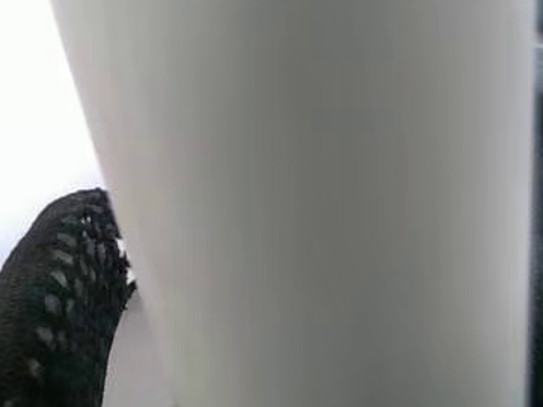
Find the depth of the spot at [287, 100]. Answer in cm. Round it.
It's about 4 cm away.

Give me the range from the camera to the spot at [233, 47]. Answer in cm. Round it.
4 cm, roughly.

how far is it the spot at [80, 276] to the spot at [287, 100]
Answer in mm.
Around 37 mm.

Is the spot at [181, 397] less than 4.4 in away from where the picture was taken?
yes

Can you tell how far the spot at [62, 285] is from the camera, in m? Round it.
Maybe 0.07 m.

